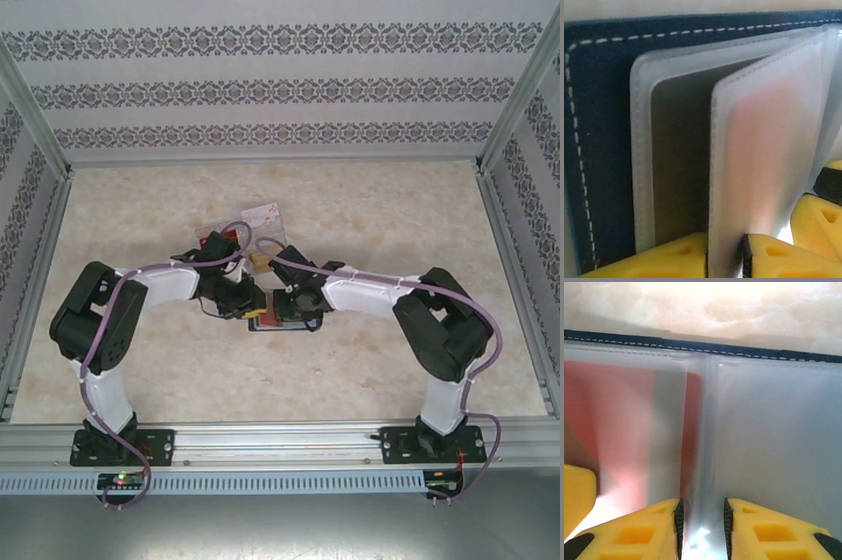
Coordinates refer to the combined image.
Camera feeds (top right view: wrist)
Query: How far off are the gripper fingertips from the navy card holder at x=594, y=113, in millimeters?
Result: Close to 54 millimeters.
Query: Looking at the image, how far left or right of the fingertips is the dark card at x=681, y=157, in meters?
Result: Just about 0.011 meters left.
